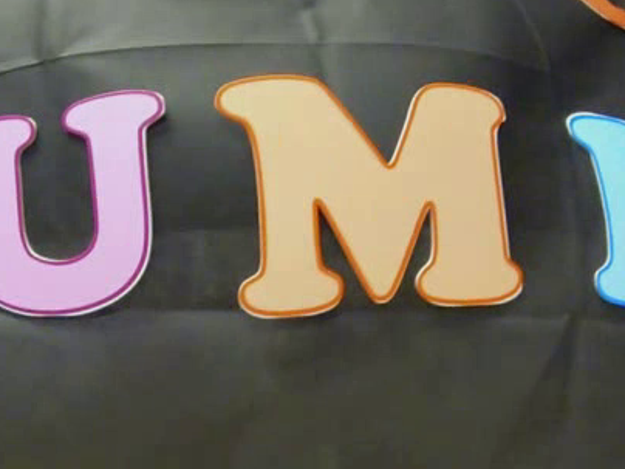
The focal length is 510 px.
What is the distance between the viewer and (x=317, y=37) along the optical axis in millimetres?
633

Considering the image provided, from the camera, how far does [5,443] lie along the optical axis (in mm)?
510

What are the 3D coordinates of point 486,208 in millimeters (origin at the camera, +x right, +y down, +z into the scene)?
(222, -54, 629)

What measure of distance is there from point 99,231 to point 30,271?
0.335 ft

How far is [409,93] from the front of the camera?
627mm

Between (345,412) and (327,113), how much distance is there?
0.397 m

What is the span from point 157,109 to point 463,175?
14.68 inches

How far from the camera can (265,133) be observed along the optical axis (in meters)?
0.597

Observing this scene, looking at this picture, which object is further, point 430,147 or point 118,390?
point 430,147

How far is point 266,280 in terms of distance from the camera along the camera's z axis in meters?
0.587

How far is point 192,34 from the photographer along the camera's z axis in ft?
2.036

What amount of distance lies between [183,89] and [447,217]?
0.351 m

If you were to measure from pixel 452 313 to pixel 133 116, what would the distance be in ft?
1.500

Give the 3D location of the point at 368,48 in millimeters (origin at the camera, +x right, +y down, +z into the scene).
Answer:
(96, -279, 634)

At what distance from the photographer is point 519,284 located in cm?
62.8

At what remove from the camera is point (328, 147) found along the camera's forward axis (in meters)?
0.604

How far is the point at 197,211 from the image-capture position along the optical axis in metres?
0.586

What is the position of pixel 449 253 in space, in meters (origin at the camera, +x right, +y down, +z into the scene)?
(0.169, 0.014, 0.621)

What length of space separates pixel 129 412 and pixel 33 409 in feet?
0.416
